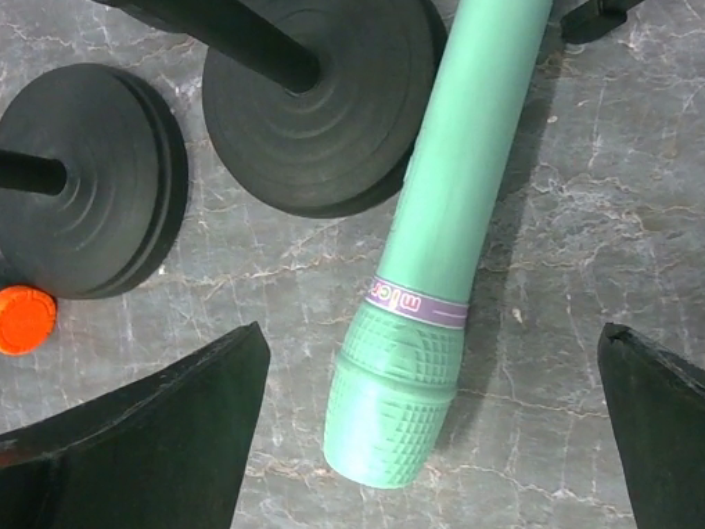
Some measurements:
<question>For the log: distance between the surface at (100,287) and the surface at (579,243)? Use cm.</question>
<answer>21.5 cm</answer>
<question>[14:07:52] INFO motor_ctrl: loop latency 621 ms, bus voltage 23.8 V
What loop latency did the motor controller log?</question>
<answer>621 ms</answer>
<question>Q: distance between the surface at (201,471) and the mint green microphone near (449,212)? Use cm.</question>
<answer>11.9 cm</answer>
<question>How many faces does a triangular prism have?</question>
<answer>A triangular prism has five faces.</answer>
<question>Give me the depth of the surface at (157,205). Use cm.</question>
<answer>28.0 cm</answer>
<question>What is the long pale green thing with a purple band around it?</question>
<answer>A toy microphone</answer>
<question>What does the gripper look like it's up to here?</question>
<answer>It seems to be reaching down to grasp the item lying between its jaws.</answer>
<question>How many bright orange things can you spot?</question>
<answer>Just one</answer>
